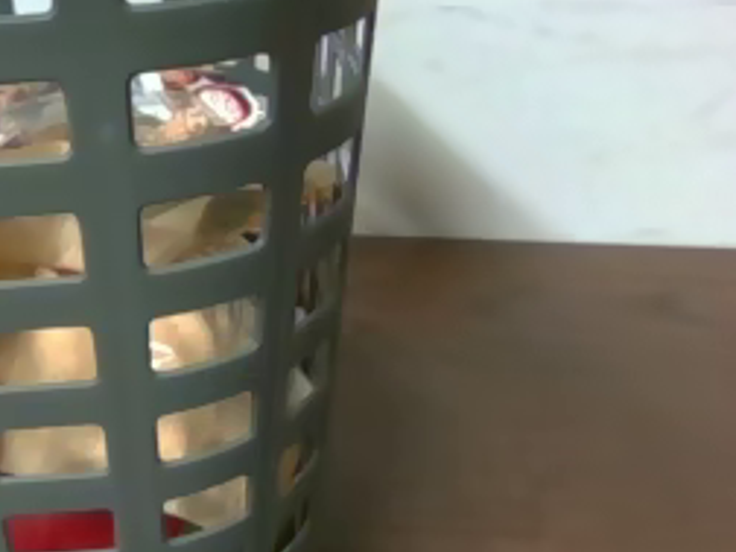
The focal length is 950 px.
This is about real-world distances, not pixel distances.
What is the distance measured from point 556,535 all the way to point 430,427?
0.082 m

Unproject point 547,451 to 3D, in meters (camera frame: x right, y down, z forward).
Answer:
(0.075, 0.076, 0.423)

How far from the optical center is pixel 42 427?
0.559 feet

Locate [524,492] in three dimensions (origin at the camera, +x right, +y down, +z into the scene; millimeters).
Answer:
(61, 88, 397)

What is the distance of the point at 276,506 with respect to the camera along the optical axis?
0.690 ft

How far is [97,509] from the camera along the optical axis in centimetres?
18.3

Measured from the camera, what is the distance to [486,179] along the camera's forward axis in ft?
1.978

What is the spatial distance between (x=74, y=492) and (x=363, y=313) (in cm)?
35.6

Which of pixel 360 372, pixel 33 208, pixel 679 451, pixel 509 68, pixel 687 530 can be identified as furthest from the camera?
pixel 509 68

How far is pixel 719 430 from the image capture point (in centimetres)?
44.1

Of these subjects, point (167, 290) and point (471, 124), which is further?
point (471, 124)

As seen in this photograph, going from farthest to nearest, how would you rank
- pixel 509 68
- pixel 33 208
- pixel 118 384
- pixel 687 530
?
pixel 509 68 → pixel 687 530 → pixel 118 384 → pixel 33 208

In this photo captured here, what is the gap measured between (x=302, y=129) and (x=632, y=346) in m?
0.374

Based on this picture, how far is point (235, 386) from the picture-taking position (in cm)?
18.3

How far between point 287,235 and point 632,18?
429mm

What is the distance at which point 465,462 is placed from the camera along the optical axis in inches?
16.22

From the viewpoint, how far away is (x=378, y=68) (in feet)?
1.893

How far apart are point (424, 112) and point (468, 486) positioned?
0.862 feet

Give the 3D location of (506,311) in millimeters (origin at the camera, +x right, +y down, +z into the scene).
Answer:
(72, 20, 536)

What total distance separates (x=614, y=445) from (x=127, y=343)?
1.002 ft

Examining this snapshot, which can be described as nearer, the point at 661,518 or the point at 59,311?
the point at 59,311

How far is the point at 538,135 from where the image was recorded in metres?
0.587

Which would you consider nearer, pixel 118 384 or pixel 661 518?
pixel 118 384
